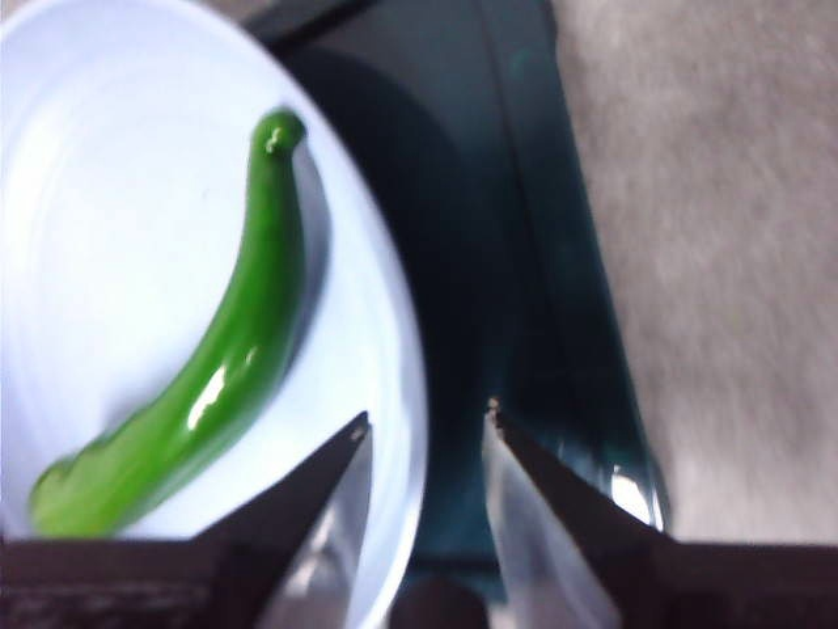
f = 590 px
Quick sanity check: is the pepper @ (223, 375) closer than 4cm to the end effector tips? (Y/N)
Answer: N
